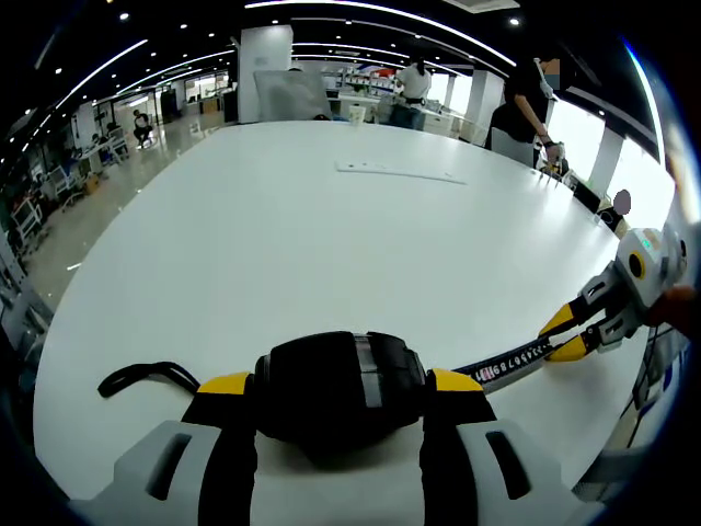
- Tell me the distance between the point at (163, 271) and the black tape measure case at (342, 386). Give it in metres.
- Approximately 0.269 metres
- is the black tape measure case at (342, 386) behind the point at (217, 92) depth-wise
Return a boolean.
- False
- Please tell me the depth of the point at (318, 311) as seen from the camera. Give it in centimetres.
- Approximately 20.4 centimetres
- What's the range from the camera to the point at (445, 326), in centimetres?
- Approximately 20.2 centimetres
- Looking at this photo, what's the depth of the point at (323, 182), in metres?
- Approximately 0.394 metres
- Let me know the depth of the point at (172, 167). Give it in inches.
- Approximately 18.8 inches
